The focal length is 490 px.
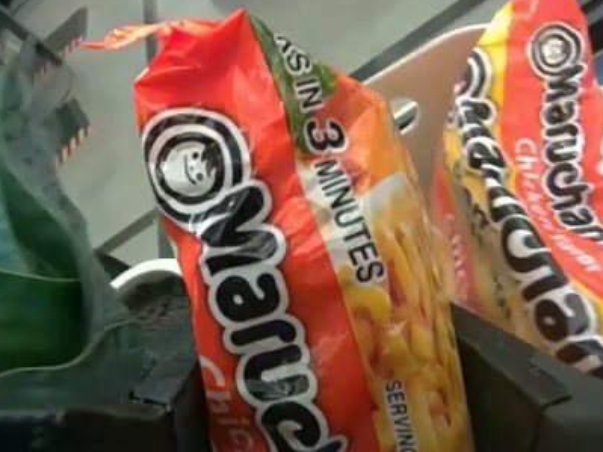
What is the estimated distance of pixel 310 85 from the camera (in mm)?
70

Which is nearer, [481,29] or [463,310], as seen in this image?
[463,310]

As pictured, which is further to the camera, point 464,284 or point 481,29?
point 481,29

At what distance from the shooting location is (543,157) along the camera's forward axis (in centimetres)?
12.3

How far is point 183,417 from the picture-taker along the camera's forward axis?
6.5 centimetres

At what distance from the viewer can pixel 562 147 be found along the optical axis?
12.5 centimetres

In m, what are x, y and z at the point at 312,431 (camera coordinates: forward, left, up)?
(0.064, -0.001, -0.027)

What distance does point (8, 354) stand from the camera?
0.129 m

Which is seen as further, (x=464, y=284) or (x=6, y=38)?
(x=6, y=38)

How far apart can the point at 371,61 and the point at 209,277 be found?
1.672m

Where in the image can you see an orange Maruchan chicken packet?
(304, 291)

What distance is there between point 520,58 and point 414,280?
93 mm

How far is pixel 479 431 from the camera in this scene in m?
0.075

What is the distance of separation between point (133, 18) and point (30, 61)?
89.2 centimetres

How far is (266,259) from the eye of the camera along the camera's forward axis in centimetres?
6.4

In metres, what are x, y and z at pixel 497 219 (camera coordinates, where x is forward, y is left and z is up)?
(0.115, -0.045, 0.001)

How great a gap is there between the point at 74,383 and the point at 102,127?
2461 mm

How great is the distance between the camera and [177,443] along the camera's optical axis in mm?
62
